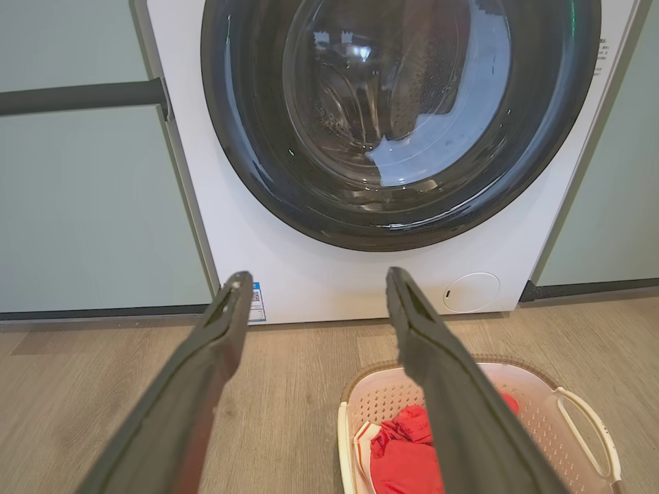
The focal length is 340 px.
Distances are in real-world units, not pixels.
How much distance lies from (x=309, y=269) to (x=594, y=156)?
20.13 inches

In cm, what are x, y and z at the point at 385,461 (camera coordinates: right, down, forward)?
(7.5, 28.8, 45.8)

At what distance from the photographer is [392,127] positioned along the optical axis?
496 millimetres

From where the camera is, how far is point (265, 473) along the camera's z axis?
51.1 cm

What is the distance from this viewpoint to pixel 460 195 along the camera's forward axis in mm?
509

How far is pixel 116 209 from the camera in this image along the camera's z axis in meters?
0.538

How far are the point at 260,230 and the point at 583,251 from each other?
0.618 m

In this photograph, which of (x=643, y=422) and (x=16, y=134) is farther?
(x=643, y=422)

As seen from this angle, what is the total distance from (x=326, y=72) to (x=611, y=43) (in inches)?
15.05

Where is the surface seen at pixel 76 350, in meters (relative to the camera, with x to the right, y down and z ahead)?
(-0.538, 0.221, 0.710)

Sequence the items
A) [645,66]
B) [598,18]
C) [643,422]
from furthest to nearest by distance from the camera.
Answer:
[643,422], [645,66], [598,18]

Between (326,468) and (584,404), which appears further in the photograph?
(326,468)

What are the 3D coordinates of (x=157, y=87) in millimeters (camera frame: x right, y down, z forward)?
(-224, -208, 428)

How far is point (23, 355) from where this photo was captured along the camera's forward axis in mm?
705

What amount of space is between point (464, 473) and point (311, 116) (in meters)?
0.480

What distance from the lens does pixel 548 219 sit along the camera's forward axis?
0.584 meters

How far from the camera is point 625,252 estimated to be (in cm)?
66.4

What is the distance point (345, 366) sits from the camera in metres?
0.658

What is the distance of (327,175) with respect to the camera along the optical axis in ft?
1.684

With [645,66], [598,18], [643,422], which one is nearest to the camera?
[598,18]

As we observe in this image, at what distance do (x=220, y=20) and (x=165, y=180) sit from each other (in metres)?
0.249

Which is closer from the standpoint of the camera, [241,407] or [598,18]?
[598,18]

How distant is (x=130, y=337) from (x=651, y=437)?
0.990m
